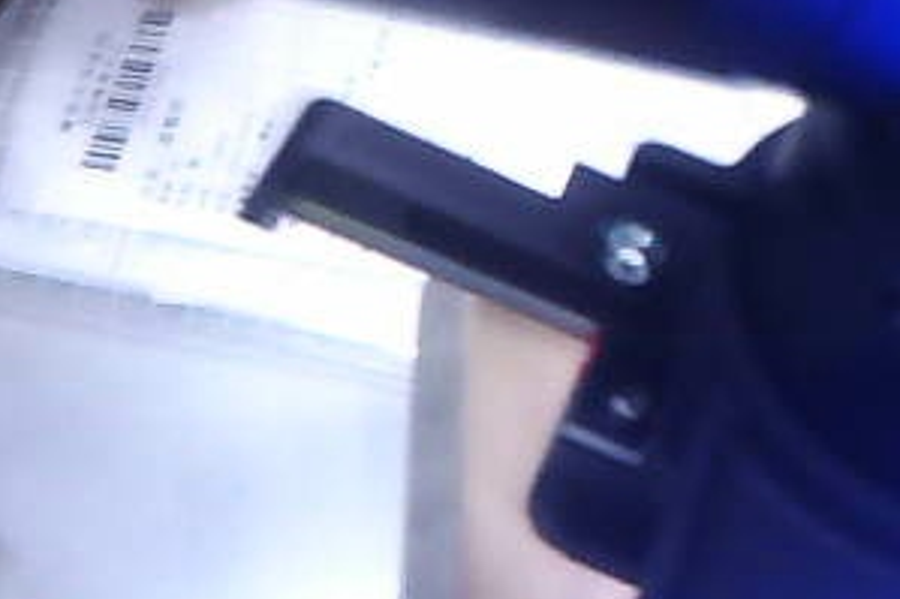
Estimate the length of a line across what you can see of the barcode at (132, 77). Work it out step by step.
Actual span ≈ 4.7 cm
Edge pixels: (97, 171), (158, 11)
Apparent span = √((158 - 97)² + (171 - 11)²) = 171 px
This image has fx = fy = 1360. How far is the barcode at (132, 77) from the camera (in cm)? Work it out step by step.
Depth = focal length × actual span / apparent span = 1360 × 4.7 / 171 = 37.4 cm
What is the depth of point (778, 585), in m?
0.144
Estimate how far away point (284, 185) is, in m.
0.169
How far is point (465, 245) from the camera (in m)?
0.170
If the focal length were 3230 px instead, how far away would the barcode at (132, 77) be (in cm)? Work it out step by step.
Depth = focal length × actual span / apparent span = 3230 × 4.7 / 171 = 88.8 cm
